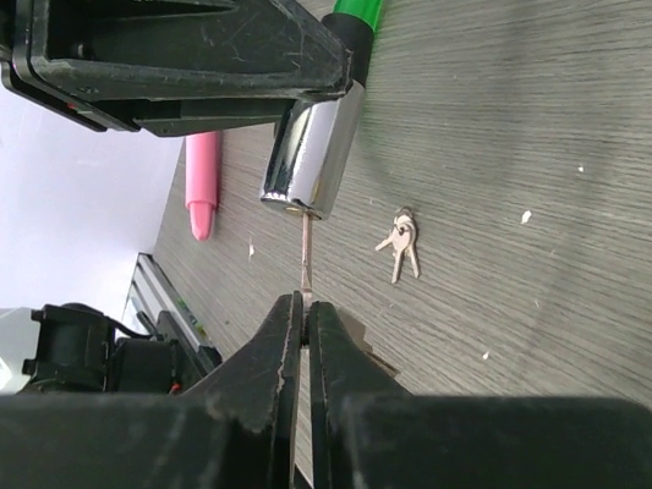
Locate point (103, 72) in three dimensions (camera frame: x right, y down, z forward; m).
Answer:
(-0.058, -0.045, 0.137)

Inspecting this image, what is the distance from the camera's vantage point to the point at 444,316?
255 millimetres

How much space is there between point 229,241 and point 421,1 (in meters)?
0.281

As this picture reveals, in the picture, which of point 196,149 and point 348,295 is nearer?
point 348,295

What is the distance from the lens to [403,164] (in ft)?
0.998

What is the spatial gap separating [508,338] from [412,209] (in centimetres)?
9.4

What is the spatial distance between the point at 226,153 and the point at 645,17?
0.427m

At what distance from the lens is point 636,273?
18.4cm

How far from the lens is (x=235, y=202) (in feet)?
1.682

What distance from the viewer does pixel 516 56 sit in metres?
0.248

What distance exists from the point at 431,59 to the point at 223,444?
29.7 centimetres

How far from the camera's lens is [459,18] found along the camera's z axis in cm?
28.8

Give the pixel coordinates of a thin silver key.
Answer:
(303, 250)

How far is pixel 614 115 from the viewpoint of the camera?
201 mm

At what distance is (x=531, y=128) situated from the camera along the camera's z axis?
233 millimetres

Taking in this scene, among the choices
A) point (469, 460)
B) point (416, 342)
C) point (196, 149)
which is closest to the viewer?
point (469, 460)

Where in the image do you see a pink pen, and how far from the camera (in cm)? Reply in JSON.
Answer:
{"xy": [202, 182], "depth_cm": 54.3}

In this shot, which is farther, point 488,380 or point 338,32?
point 488,380

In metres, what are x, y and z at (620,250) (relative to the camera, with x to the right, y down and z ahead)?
(0.105, 0.002, 0.189)

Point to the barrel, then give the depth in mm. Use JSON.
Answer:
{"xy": [311, 159], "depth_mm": 147}
